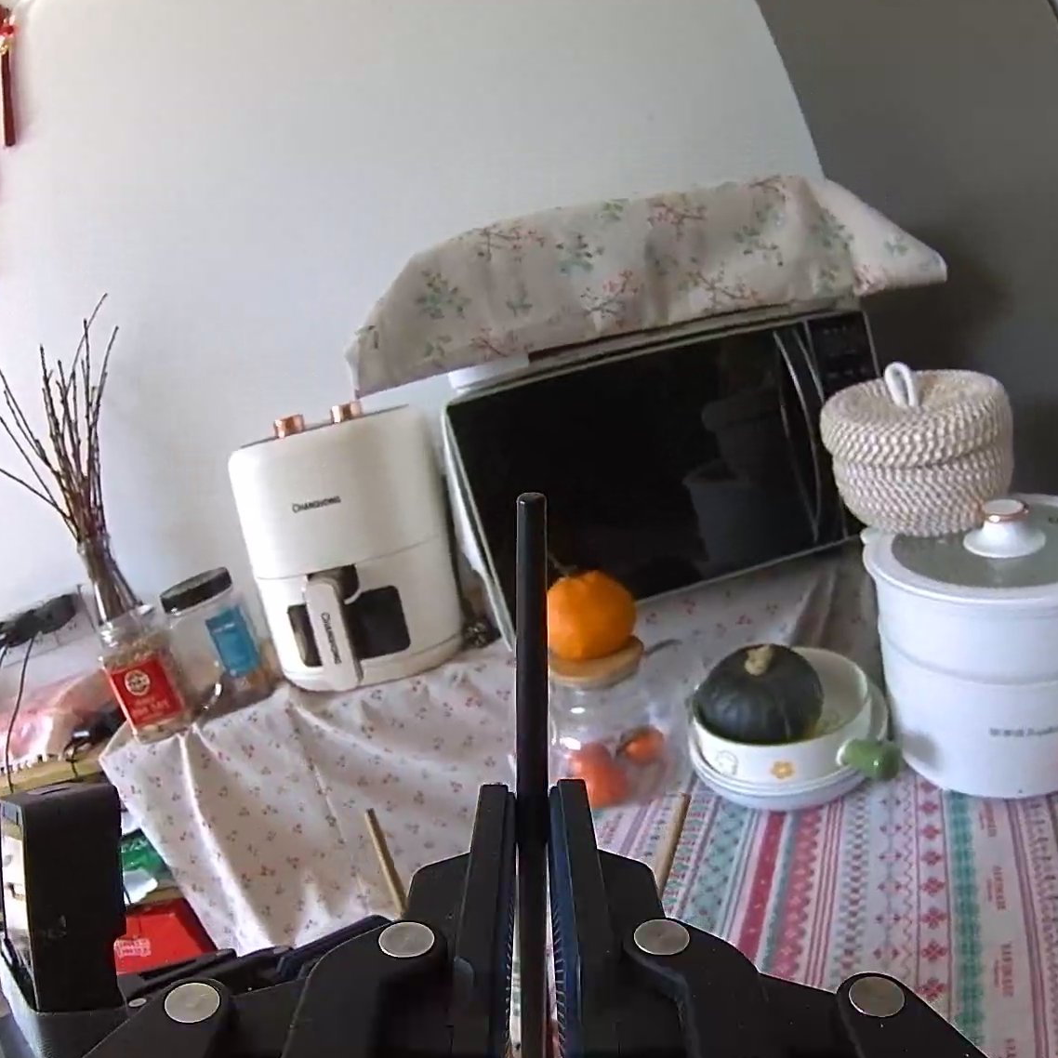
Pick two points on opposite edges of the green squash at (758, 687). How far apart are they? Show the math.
Real size ≈ 8.0 cm
Edges: (758, 644), (758, 744)
Size in pixels = 744 − 644 = 100 px
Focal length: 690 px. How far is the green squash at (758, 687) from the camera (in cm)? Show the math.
Depth = focal length × real size ÷ size in pixels = 690 × 8.0 ÷ 100 = 55.2 cm
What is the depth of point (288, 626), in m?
0.741
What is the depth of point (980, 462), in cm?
43.2
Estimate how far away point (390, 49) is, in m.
0.758
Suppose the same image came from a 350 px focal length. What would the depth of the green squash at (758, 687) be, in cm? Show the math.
Depth = focal length × real size ÷ size in pixels = 350 × 8.0 ÷ 100 = 28.0 cm
